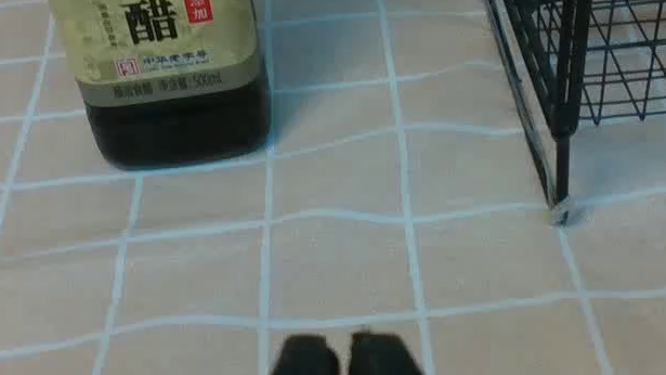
Give me the range from the camera to the spot at pixel (279,70). (in inches)

15.4 inches

Say which is more distant from the camera: the spot at pixel (178,349) or the spot at pixel (179,183).

the spot at pixel (179,183)

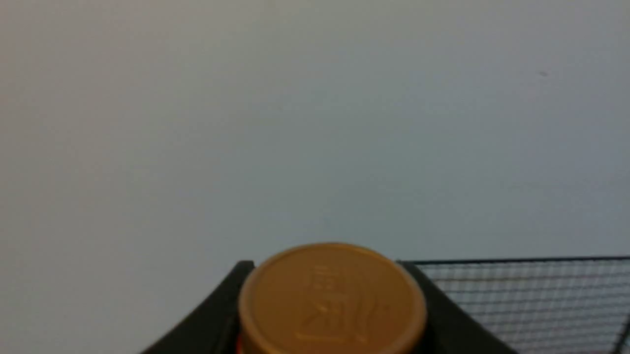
Give me the range from the camera to the spot at pixel (499,227). (in inches)

20.1 inches

Say which is more distant from the camera: the spot at pixel (5,241) or the spot at pixel (51,54).

the spot at pixel (5,241)

